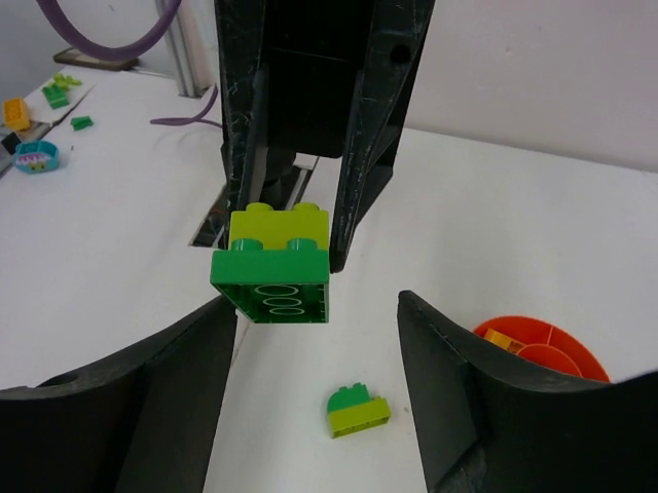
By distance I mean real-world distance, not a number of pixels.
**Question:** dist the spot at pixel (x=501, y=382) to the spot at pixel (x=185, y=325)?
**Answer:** Approx. 8.1 centimetres.

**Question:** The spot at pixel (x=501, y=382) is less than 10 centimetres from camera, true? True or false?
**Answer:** True.

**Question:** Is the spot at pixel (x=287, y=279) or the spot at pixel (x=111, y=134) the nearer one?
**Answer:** The spot at pixel (x=287, y=279).

